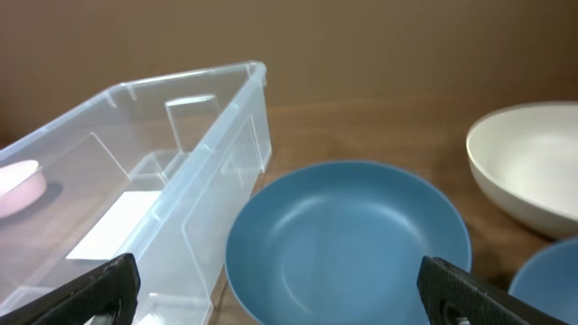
**What is the distance between the camera and point column 314, row 37?**
21 in.

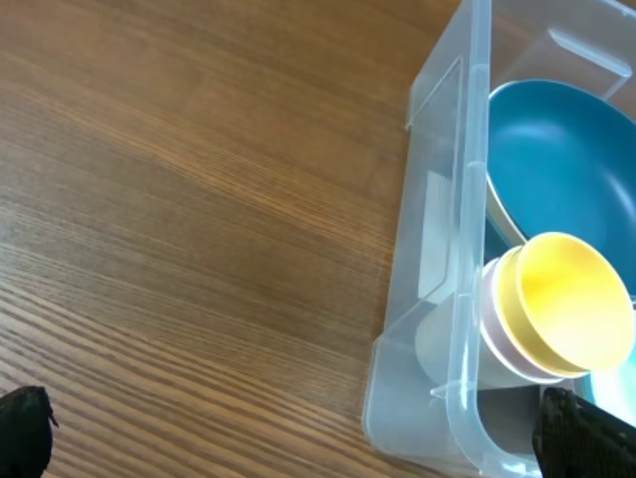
**What is the distance between the camera and point column 557, row 460?**
4 in.

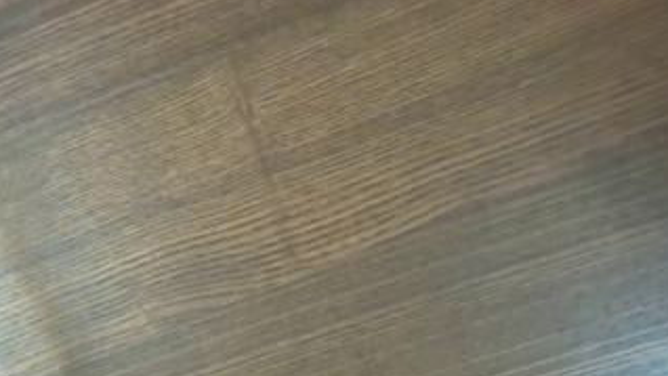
**What is the distance between the camera and point column 564, row 93?**
12 in.

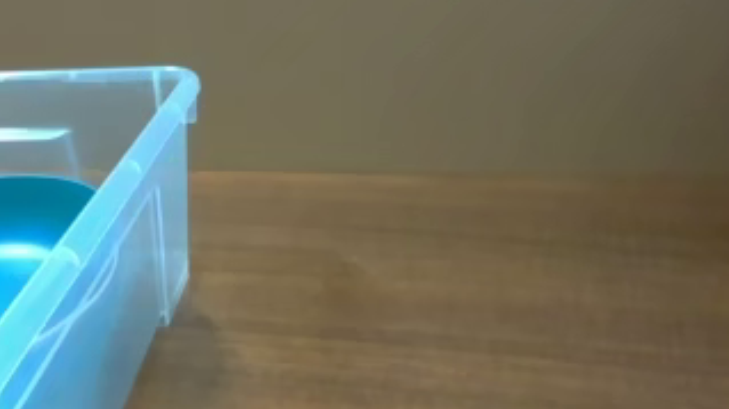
**What is the distance between the camera and point column 300, row 53?**
24 in.

